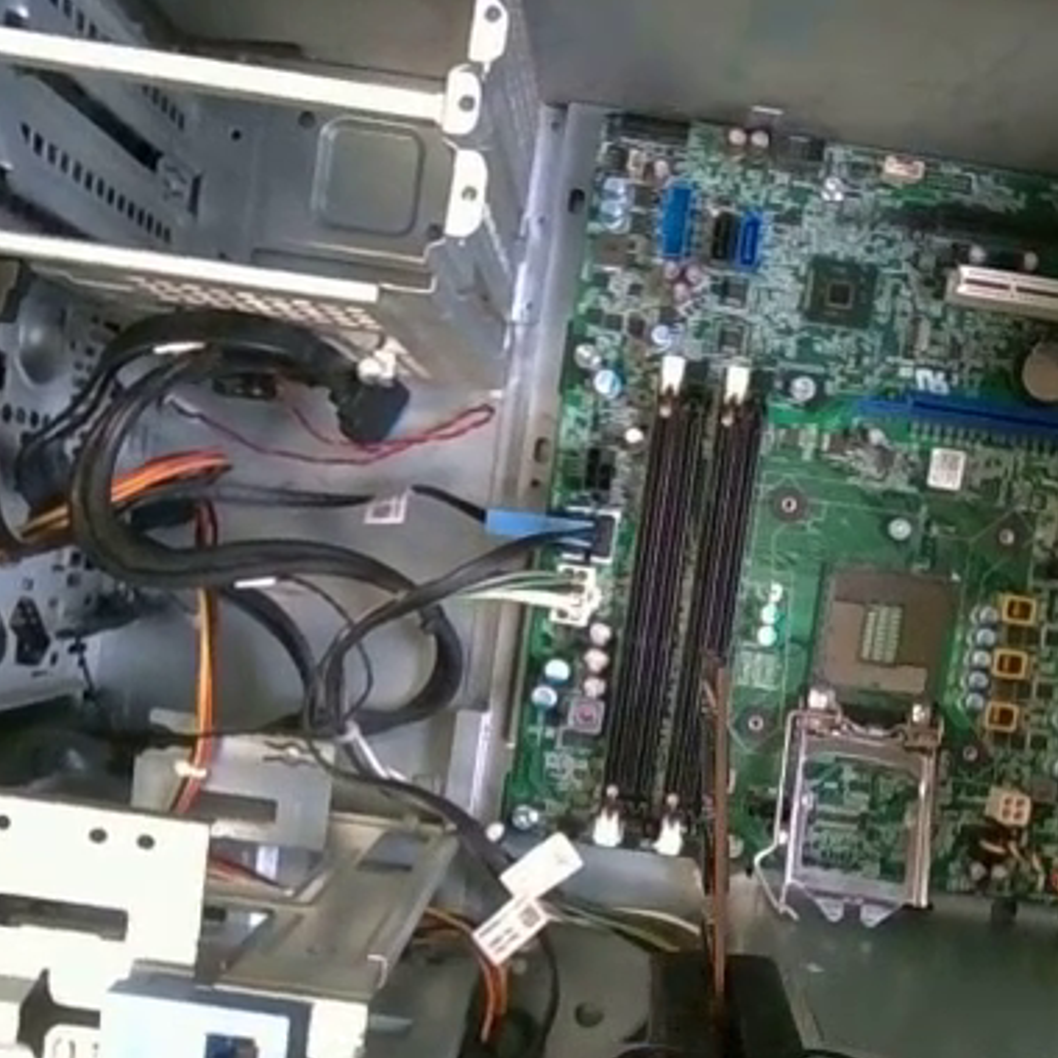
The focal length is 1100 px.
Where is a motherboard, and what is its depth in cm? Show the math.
Position in the image: (917, 438)
Edge pixels: (839, 903), (962, 165)
Apparent size = √((962 - 839)² + (903 - 165)²) = 748 px
Physical size ≈ 24.6 cm
Distance = focal length × physical size / apparent size = 1100 × 24.6 / 748 = 36.2 cm
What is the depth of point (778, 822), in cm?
36.1
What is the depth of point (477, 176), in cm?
22.1
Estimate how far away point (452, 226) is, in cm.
22.2
